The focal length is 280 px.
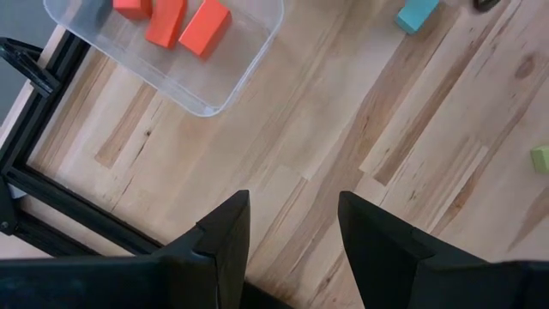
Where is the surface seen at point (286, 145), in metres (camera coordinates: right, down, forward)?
(0.012, -0.015, 0.352)

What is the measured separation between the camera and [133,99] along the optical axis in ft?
1.12

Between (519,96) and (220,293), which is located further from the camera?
(519,96)

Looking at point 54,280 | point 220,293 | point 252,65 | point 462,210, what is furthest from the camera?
point 462,210

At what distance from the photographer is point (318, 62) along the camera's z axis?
342 millimetres

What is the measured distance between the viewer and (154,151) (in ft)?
1.14

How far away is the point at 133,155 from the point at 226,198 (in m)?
0.13

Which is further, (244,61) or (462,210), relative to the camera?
(462,210)

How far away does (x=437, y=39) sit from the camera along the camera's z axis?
344 mm

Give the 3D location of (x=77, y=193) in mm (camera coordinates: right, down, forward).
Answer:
(-253, 47, 351)

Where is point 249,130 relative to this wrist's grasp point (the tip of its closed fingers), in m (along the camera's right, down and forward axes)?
(-0.044, -0.052, 0.239)

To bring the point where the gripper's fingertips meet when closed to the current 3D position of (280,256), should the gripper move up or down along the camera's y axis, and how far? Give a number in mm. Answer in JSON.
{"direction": "down", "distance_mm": 112}

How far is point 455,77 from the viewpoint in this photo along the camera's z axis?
349mm

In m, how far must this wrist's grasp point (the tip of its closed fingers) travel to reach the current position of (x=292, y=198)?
0.25

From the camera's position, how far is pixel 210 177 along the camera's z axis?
35.3 centimetres

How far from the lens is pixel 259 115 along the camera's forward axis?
1.138 ft

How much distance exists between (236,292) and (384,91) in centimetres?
32.7

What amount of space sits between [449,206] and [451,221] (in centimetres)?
2.2

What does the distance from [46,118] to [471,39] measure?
536 millimetres

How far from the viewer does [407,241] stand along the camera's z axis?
2.61 inches

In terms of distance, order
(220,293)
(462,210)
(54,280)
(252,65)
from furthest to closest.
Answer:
(462,210)
(252,65)
(220,293)
(54,280)

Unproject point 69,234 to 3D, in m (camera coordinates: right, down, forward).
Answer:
(-0.266, 0.100, 0.353)

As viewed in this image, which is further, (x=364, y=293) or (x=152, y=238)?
(x=152, y=238)

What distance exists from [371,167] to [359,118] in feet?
0.22

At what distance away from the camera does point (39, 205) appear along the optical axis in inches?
13.67

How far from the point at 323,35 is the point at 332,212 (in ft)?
0.73

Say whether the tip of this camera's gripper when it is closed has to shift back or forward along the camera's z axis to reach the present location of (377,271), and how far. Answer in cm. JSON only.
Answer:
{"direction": "back", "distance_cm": 3.5}
